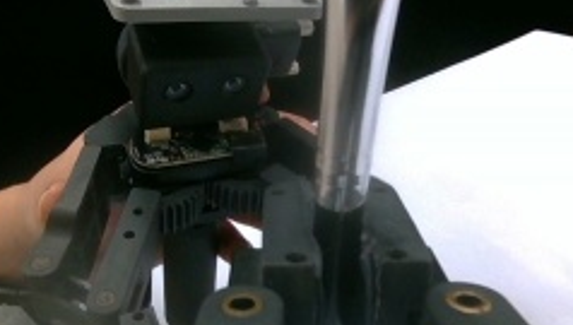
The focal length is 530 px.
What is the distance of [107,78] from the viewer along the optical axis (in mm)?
1013

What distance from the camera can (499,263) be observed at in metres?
0.293

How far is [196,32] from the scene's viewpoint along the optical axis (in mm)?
180

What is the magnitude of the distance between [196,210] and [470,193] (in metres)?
0.233

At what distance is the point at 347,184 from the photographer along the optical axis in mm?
83

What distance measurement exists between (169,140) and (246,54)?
0.041 m

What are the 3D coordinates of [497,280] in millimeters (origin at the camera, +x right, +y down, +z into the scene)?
(115, 65, 283)

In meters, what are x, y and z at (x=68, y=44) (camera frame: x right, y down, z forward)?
(-0.404, -0.218, 0.975)

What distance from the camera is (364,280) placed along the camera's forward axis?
82mm

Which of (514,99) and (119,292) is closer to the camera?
(119,292)

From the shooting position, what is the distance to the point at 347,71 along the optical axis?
73 millimetres

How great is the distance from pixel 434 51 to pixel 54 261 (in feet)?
3.261

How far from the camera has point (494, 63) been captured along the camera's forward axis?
0.527 meters

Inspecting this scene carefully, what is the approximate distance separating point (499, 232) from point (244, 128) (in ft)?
0.639

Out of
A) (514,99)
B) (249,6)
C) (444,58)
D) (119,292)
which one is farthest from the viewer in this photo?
(444,58)

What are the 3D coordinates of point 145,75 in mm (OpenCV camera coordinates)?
(-45, -28, 168)

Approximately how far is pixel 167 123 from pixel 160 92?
0.014 metres

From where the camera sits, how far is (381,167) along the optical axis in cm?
42.5

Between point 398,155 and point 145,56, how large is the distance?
30.0 cm

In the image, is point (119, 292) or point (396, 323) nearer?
point (396, 323)

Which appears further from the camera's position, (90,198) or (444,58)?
(444,58)

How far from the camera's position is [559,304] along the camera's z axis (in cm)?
25.6

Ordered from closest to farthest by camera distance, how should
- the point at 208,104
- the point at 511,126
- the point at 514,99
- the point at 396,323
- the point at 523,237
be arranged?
the point at 396,323
the point at 208,104
the point at 523,237
the point at 511,126
the point at 514,99
